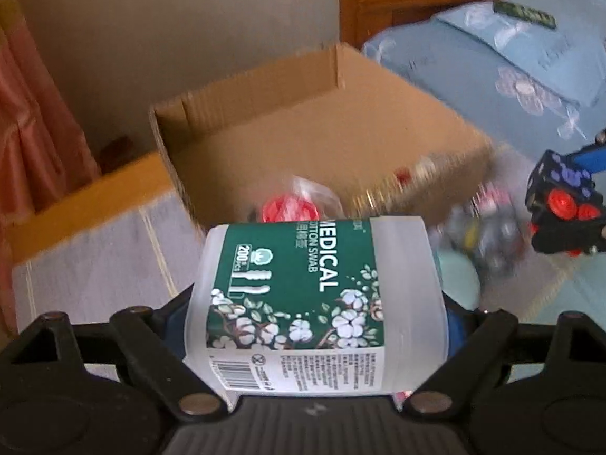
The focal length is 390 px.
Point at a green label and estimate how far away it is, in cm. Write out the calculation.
Location: (291, 284)
Edge pixels: (212, 288), (378, 283)
Size in pixels = √((378 − 212)² + (288 − 283)²) = 166 px
True size ≈ 5.1 cm
Depth = focal length × true size / size in pixels = 390 × 5.1 / 166 = 12.0 cm
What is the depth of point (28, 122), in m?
0.495
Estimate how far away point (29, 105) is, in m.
0.516
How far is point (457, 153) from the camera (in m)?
0.365
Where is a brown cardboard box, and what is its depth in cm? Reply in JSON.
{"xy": [329, 117], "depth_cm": 45.7}
